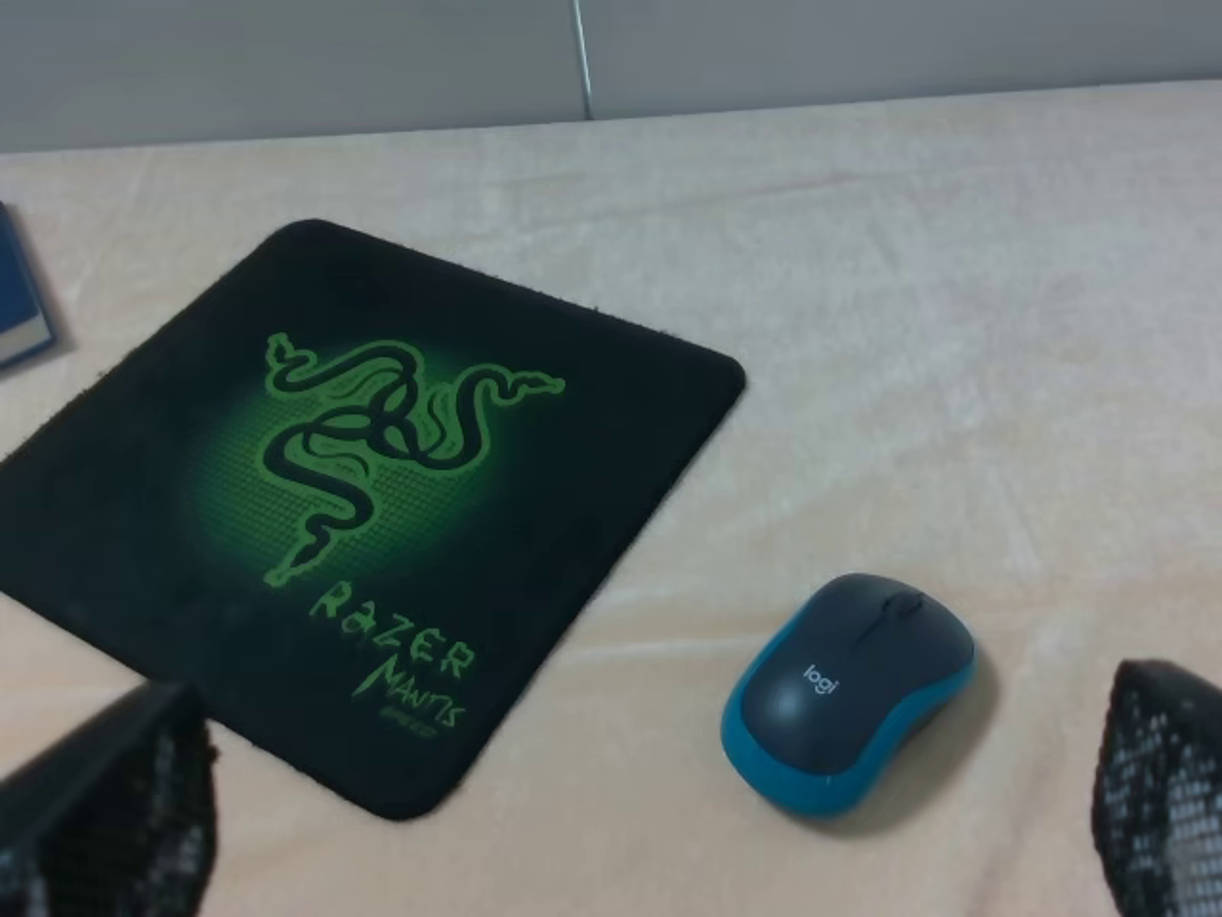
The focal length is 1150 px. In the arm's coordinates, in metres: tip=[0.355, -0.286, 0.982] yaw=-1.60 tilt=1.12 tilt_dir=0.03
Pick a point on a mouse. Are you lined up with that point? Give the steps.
Mouse: pixel (871, 658)
Spot straight below the gripper: below the picture
Offset right in the picture ≈ 0.054 m
Offset up in the picture ≈ 0.144 m
Picture right, in the arm's axes = (cos(yaw), sin(yaw)) = (cos(-1.60), sin(-1.60)) = (-0.029, -1.000)
Picture up, in the arm's axes = (-sin(yaw), cos(yaw)) = (1.000, -0.029)
Move = offset right × picture right + offset up × picture up = 0.054 × (-0.029, -1.000) + 0.144 × (1.000, -0.029) = (0.142, -0.058) m
Target = tip + move = (0.355, -0.286) + (0.142, -0.058) = (0.497, -0.344) m
Length of the move = √(0.142² + (-0.058)²) = 0.153 m
Lined up (within 0.02 m)? 0.153 ≥ 0.02, so no
